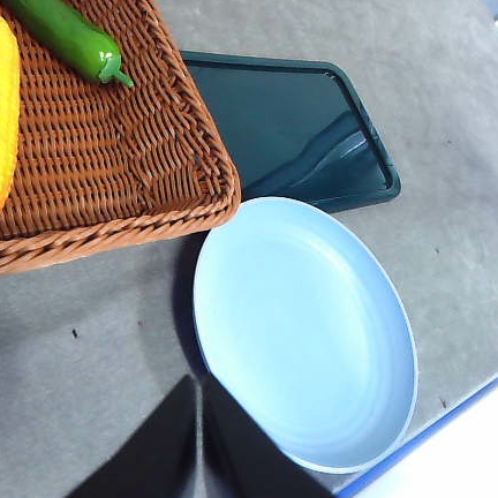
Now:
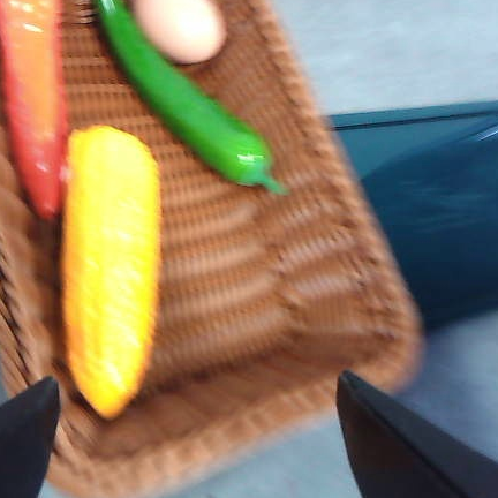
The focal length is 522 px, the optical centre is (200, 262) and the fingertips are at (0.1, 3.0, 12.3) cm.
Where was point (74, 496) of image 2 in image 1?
out of view
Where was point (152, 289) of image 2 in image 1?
[12, 131]
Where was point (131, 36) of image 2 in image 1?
out of view
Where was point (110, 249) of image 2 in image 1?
out of view
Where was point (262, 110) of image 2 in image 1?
[119, 22]
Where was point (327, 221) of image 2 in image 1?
[175, 110]
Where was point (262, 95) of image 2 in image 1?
[119, 9]
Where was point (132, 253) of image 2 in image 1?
out of view
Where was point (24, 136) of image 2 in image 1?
out of view
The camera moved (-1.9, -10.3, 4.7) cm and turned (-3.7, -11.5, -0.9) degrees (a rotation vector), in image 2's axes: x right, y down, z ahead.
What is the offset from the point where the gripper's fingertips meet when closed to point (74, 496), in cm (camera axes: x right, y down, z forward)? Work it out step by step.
In image 1: out of view, so can't triangulate
Depth ≈ 19.7 cm
Right of the camera = (x − centre x) × depth / focal length = (74 − 200) × 19.7 / 522 = -4.8 cm
Down from the camera = (y − centre y) × depth / focal length = (496 − 262) × 19.7 / 522 = 8.8 cm
From the fingertips = (right, down, depth) − fingertips = (-4.8, 8.8, 19.7) − (0.1, 3.0, 12.3) = (-4.9, 5.8, 7.4) cm
Between the fingers? no
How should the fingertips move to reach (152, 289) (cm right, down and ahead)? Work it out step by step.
In image 1: (12, 131)
Lens distortion: small
With the camera's turn undone = (12, 131) rotated by (3.7, 11.5, 0.9) degrees = (124, 100)
Shift in y = 100 − 289 = -189 px
Pixels from centre = 100 − 262 = -162 px
Depth = (focal length × move down − pixels from centre × move ahead) / shift = (522 × (-10.3) − (-162) × 4.7) / (-189) = (-5376.6 − (-761.4)) / (-189) = -4615.2 / (-189) = 24.4 cm
Right of the camera = (x − centre x) × depth / focal length = (152 − 200) × 24.4 / 522 = -2.2 cm
Down from the camera = (y − centre y) × depth / focal length = (289 − 262) × 24.4 / 522 = 1.3 cm
From the fingertips = (right, down, depth) − fingertips = (-2.2, 1.3, 24.4) − (0.1, 3.0, 12.3) = (-2.3, -1.7, 12.1) cm
Between the fingers? no
